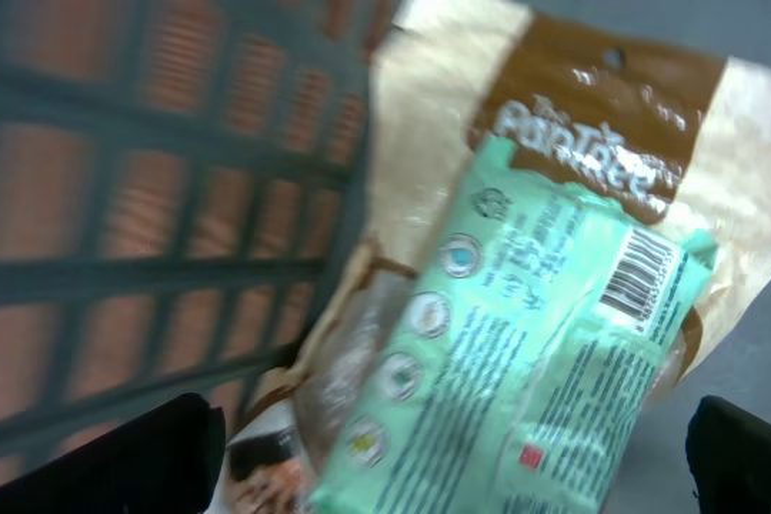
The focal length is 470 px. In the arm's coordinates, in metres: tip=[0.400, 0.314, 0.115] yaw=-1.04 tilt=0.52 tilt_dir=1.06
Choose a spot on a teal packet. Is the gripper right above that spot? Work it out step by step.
Teal packet: pixel (489, 427)
Going straight down, the gripper lands at: (471, 378)
Error right in the picture ≈ 0.005 m
Error up in the picture ≈ -0.013 m
Picture right, in the arm's axes = (cos(yaw), sin(yaw)) = (cos(-1.04), sin(-1.04)) = (0.506, -0.862)
Picture up, in the arm's axes = (-sin(yaw), cos(yaw)) = (0.862, 0.506)
Move = error right × picture right + error up × picture up = 0.005 × (0.506, -0.862) + (-0.013) × (0.862, 0.506) = (-0.009, -0.011) m
Target = tip + move = (0.400, 0.314) + (-0.009, -0.011) = (0.391, 0.303) m
Distance to move = √((-0.009)² + (-0.011)²) = 0.014 m
Lined up (within 0.02 m)? 0.014 < 0.02, so yes
